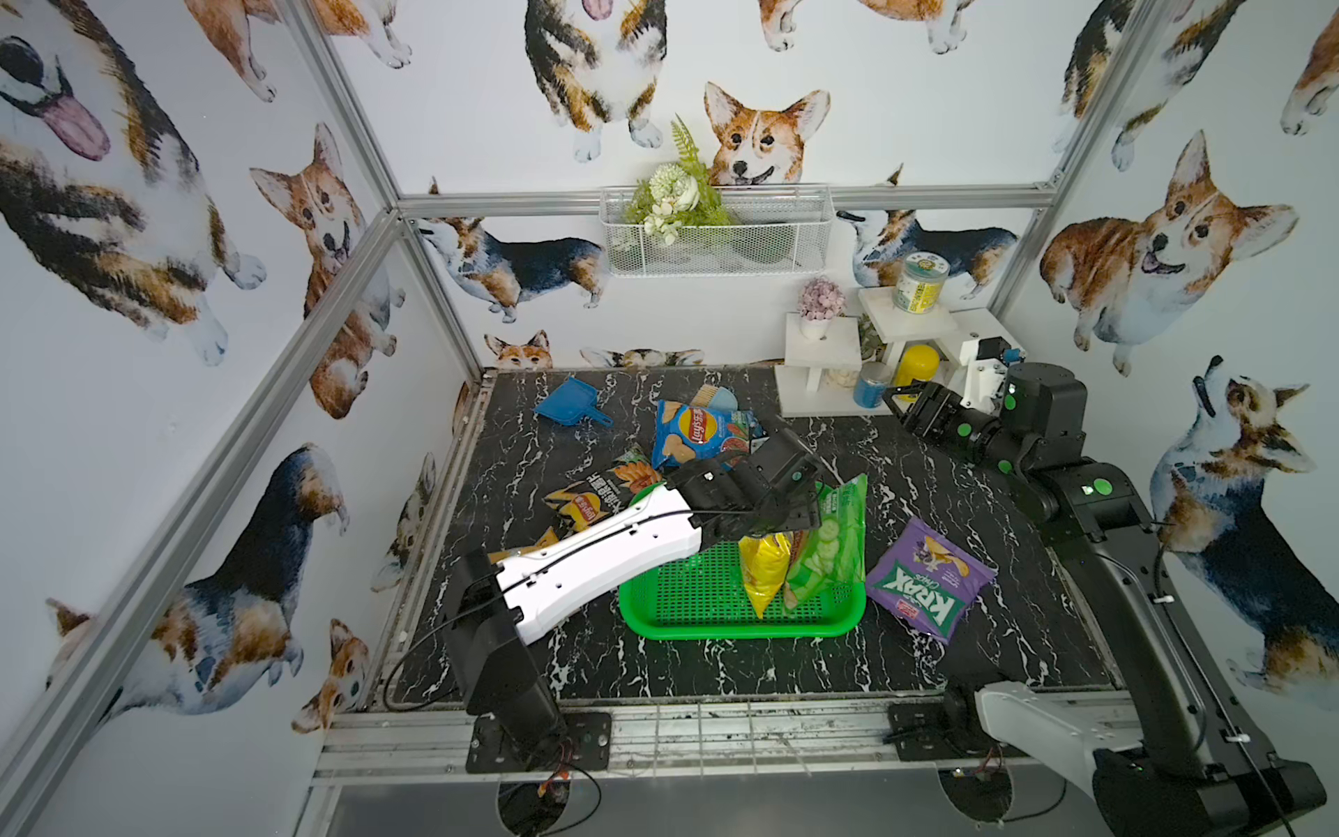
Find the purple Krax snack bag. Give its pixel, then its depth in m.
(929, 581), 0.872 m
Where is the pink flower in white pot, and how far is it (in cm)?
(819, 299), 99.8 cm
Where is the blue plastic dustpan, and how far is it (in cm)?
(575, 401), 119.7 cm
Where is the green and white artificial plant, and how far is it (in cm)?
(678, 194), 79.2 cm
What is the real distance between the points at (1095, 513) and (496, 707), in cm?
55.3
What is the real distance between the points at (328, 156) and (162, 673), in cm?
71.0
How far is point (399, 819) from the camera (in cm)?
70.7
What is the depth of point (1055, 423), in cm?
48.6
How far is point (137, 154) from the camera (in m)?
0.51
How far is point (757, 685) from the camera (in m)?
0.80
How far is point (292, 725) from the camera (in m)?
0.69
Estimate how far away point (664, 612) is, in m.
0.87
